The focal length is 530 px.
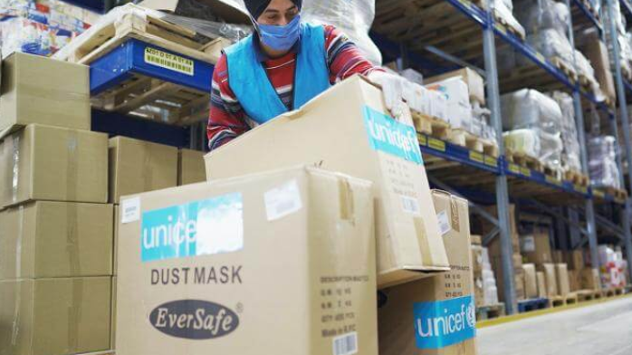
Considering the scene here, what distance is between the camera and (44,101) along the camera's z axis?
8.32 ft

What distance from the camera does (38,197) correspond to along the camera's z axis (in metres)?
2.36

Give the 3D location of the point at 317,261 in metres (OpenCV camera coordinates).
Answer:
(0.00, 0.18, 1.11)

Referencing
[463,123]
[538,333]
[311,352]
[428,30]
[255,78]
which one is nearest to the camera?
[311,352]

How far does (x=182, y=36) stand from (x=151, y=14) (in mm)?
235

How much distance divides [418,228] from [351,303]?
13.4 inches

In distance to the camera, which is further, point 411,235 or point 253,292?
point 411,235

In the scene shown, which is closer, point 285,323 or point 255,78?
point 285,323

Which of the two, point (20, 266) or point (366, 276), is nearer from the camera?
point (366, 276)

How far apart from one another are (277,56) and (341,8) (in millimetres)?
1545

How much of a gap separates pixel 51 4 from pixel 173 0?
1983mm

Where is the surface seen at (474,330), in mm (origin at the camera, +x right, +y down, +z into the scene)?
(558, 535, 1837)

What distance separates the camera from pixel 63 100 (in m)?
2.61

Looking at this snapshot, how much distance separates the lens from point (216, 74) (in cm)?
207

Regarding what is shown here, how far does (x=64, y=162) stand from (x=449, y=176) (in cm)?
495

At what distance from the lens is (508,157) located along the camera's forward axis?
5863 millimetres

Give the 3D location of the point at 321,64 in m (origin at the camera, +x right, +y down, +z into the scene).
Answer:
(0.02, -0.42, 1.99)

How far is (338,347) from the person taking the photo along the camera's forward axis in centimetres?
116

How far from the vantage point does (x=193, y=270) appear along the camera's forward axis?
1266mm

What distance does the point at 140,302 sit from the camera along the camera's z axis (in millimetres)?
1377

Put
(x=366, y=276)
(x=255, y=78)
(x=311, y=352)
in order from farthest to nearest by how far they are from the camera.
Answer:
(x=255, y=78), (x=366, y=276), (x=311, y=352)

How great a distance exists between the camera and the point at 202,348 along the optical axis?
4.01ft

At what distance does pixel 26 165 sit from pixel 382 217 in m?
1.80
